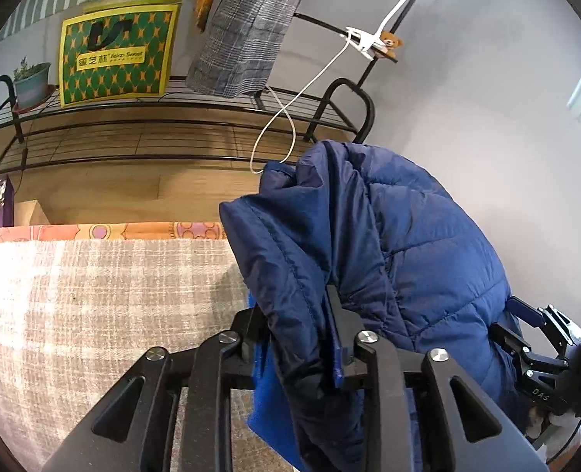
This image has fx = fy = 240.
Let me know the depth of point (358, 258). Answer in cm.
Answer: 12.5 cm
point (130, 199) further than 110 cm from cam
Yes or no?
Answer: No
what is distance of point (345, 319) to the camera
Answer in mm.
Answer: 88 mm
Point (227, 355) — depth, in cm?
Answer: 7.1 cm
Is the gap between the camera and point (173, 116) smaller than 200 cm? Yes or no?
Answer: Yes
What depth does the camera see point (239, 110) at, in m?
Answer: 0.611 m
